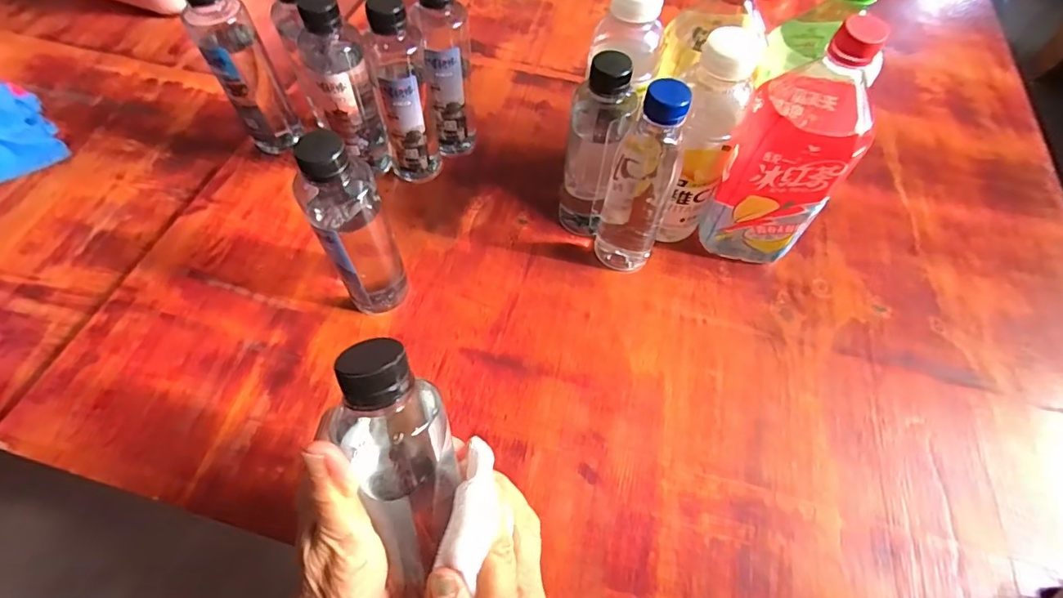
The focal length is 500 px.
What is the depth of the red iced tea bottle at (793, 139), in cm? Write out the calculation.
Edges: (858, 14), (749, 262)
True span ≈ 23.1 cm
Apparent span = √((858 - 749)² + (262 - 14)²) = 271 px
Distance = focal length · true span / apparent span = 500 · 23.1 / 271 = 42.6 cm
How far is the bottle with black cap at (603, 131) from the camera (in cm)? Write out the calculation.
Edges: (623, 52), (563, 225)
True span ≈ 16.6 cm
Apparent span = √((623 - 563)² + (225 - 52)²) = 183 px
Distance = focal length · true span / apparent span = 500 · 16.6 / 183 = 45.4 cm
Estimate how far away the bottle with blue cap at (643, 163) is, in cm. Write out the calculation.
Edges: (672, 78), (618, 270)
True span ≈ 16.8 cm
Apparent span = √((672 - 618)² + (270 - 78)²) = 199 px
Distance = focal length · true span / apparent span = 500 · 16.8 / 199 = 42.2 cm
